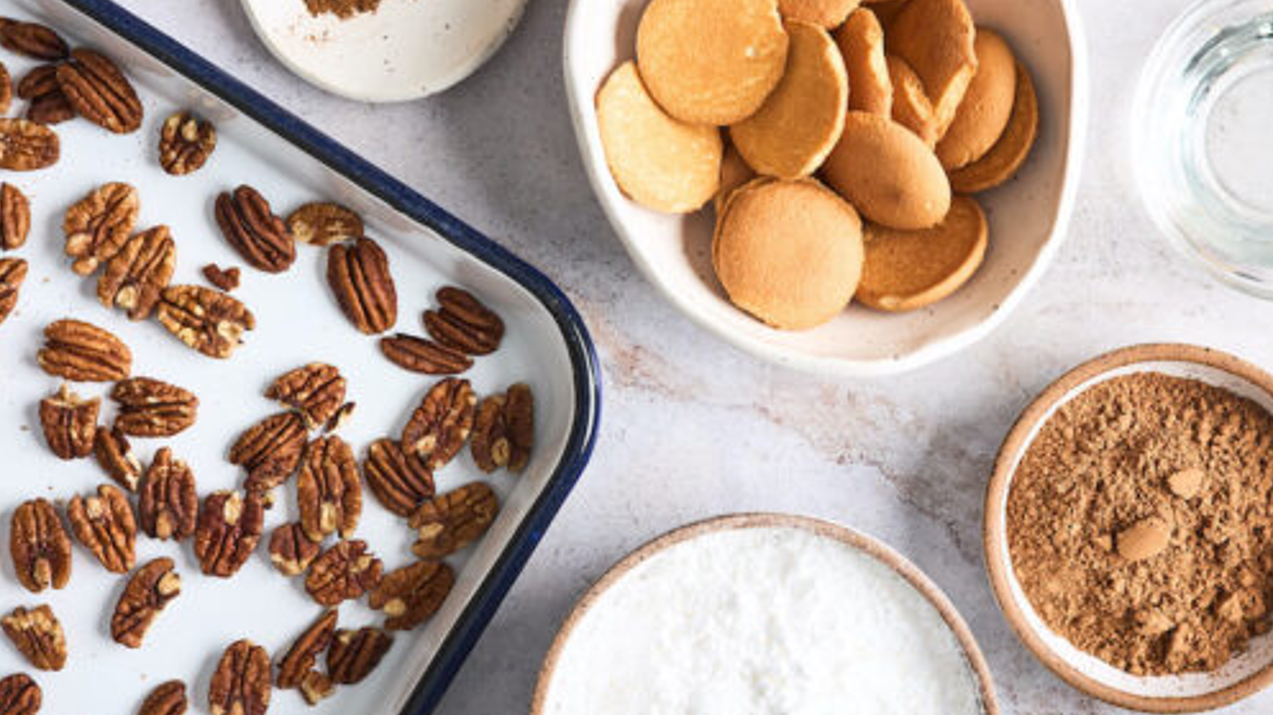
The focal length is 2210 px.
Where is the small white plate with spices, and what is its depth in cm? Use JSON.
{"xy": [413, 14], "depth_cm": 62.3}
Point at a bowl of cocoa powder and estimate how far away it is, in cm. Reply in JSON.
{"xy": [1166, 529], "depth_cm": 61.2}
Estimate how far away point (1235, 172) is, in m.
0.64
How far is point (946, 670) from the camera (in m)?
0.60
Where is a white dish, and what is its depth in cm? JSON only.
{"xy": [997, 3], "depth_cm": 61.2}
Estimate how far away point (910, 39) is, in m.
0.61
